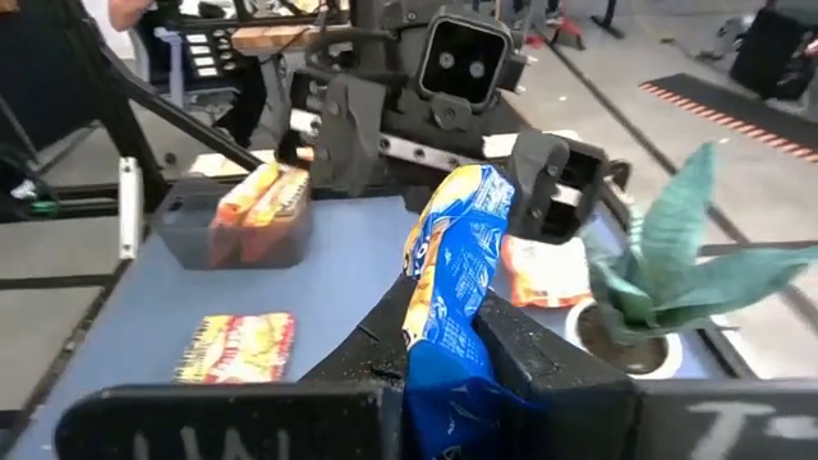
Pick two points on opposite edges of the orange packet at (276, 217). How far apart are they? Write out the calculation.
Actual span: about 5.6 cm
Edge pixels: (256, 203), (293, 229)
Apparent span = sqrt((293 - 256)^2 + (229 - 203)^2) = 45 px
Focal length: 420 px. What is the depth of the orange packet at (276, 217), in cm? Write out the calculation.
Depth = focal length * actual span / apparent span = 420 * 5.6 / 45 = 52.3 cm
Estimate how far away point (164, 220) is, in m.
0.556
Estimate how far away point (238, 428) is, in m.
0.036
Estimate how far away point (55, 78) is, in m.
2.453
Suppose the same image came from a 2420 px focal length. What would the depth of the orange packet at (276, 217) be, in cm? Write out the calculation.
Depth = focal length * actual span / apparent span = 2420 * 5.6 / 45 = 301.2 cm
